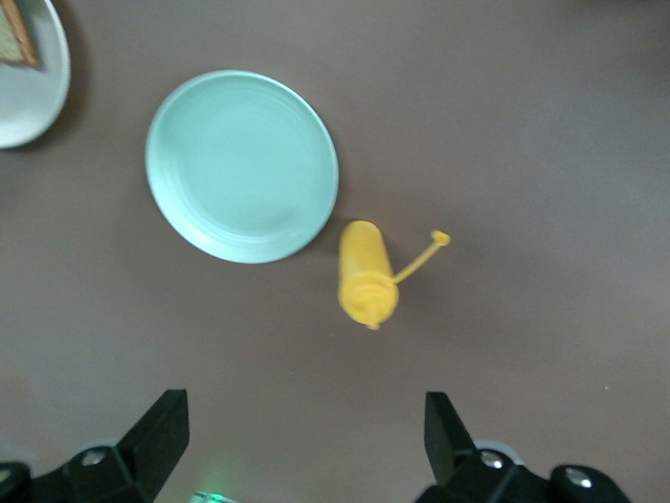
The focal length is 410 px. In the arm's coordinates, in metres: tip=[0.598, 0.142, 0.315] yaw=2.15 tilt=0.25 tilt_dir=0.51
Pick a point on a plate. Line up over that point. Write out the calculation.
Plate: at (243, 175)
Where the gripper would land: (329, 212)
Offset right in the picture ≈ -0.094 m
Offset up in the picture ≈ 0.036 m
Picture right, in the arm's axes = (cos(yaw), sin(yaw)) = (cos(2.15), sin(2.15)) = (-0.547, 0.837)
Picture up, in the arm's axes = (-sin(yaw), cos(yaw)) = (-0.837, -0.547)
Move = offset right * picture right + offset up * picture up = -0.094 * (-0.547, 0.837) + 0.036 * (-0.837, -0.547) = (0.021, -0.098) m
Goal = tip + move = (0.598, 0.142) + (0.021, -0.098) = (0.619, 0.044) m
Distance to move = sqrt(0.021^2 + (-0.098)^2) = 0.100 m
Lined up already (within 0.02 m)? 0.100 >= 0.02, so no
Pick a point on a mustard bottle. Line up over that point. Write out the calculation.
Mustard bottle: at (369, 283)
Where the gripper would land: (329, 212)
Offset right in the picture ≈ 0.036 m
Offset up in the picture ≈ -0.029 m
Picture right, in the arm's axes = (cos(yaw), sin(yaw)) = (cos(2.15), sin(2.15)) = (-0.547, 0.837)
Picture up, in the arm's axes = (-sin(yaw), cos(yaw)) = (-0.837, -0.547)
Move = offset right * picture right + offset up * picture up = 0.036 * (-0.547, 0.837) + (-0.029) * (-0.837, -0.547) = (0.005, 0.046) m
Goal = tip + move = (0.598, 0.142) + (0.005, 0.046) = (0.603, 0.188) m
Distance to move = sqrt(0.005^2 + 0.046^2) = 0.046 m
Lined up already (within 0.02 m)? 0.046 >= 0.02, so no
